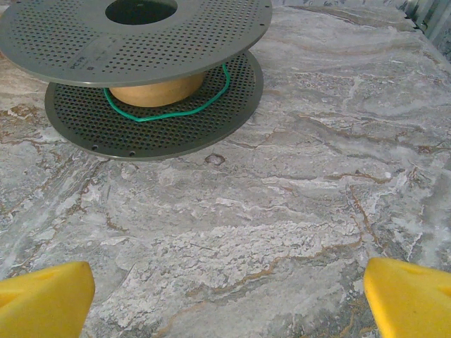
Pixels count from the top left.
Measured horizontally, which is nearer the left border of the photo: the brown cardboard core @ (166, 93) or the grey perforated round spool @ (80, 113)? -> The grey perforated round spool.
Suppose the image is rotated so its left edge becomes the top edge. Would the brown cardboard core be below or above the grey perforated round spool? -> Below.
